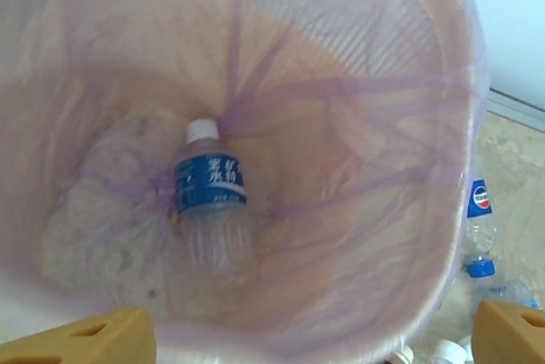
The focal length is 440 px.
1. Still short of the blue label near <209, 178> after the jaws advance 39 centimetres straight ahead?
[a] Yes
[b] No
b
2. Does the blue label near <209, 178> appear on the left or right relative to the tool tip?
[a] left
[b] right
a
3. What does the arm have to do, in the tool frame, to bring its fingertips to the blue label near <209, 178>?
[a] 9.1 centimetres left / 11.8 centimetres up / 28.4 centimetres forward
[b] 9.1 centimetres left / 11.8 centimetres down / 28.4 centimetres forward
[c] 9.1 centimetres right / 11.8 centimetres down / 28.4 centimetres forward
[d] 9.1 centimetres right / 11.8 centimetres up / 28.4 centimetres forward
b
